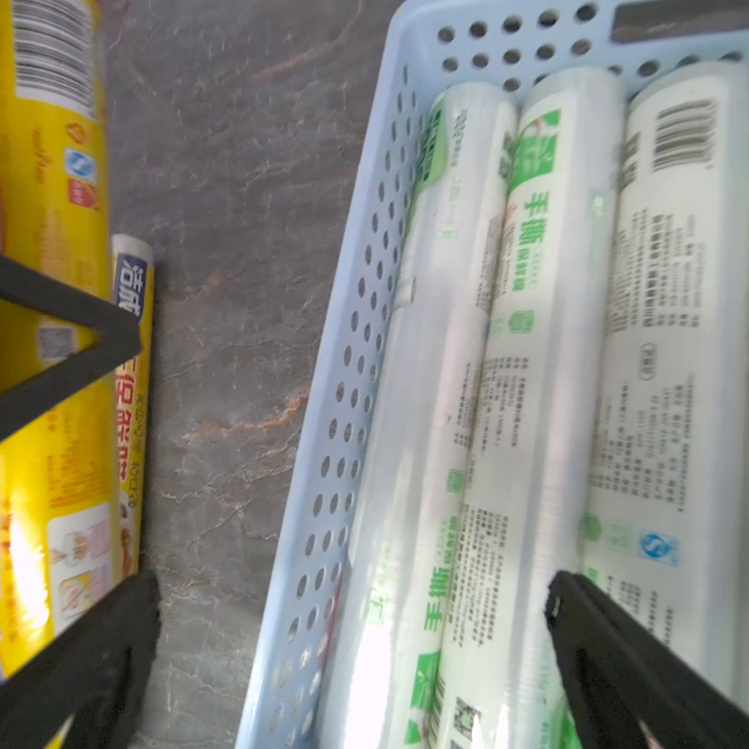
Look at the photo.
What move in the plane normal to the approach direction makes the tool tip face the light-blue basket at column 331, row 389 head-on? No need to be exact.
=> Left: 8 mm, then up: 4 mm
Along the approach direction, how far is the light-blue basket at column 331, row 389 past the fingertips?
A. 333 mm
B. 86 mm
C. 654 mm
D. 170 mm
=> B
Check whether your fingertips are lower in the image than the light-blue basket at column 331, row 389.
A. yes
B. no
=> A
